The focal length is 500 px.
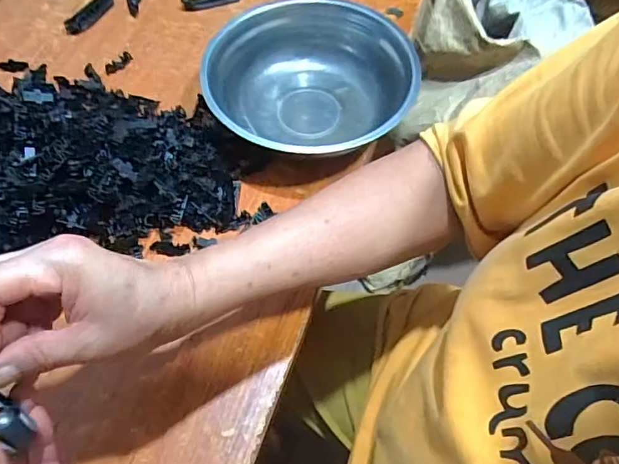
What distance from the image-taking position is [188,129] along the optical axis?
50.7 cm

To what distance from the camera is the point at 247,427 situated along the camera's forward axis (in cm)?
37.0

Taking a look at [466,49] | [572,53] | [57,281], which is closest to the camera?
[57,281]

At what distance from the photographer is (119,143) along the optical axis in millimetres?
458

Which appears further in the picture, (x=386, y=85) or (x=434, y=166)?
(x=386, y=85)

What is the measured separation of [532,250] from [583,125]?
67mm

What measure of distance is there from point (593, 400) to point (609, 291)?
0.05 m

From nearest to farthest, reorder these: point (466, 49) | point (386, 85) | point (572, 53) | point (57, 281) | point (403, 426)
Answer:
point (57, 281) → point (572, 53) → point (403, 426) → point (386, 85) → point (466, 49)

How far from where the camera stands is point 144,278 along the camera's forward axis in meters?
0.28

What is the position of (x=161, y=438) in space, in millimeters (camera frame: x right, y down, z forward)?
(-113, 158, 364)

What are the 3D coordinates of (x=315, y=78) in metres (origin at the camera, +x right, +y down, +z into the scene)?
(0.005, -0.166, 0.567)

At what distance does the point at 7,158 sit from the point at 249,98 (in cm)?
24.1

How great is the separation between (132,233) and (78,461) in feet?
0.63

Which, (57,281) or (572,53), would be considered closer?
(57,281)

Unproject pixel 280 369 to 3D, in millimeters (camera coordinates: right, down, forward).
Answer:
(-24, 111, 395)

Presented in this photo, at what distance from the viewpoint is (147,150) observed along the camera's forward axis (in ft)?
1.53

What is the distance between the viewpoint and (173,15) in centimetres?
62.4

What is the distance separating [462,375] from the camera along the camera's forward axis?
11.11 inches

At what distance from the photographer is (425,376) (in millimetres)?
341

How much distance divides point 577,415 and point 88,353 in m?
0.24

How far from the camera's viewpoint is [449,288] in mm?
529

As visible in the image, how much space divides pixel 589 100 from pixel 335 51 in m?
0.34

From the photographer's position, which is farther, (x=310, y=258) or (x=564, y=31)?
(x=564, y=31)
